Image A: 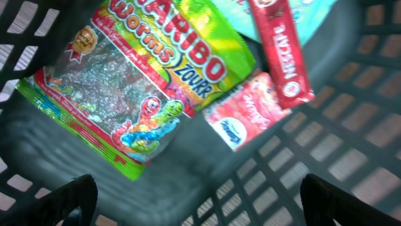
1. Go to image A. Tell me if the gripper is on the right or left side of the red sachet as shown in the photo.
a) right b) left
b
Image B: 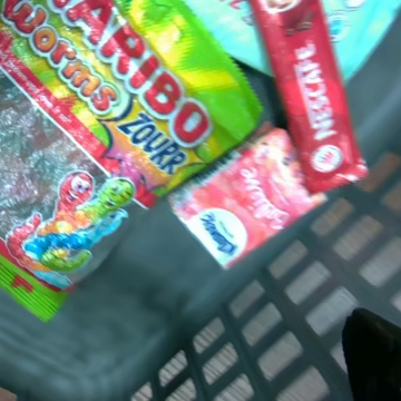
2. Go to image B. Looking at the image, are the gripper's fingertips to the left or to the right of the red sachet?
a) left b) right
a
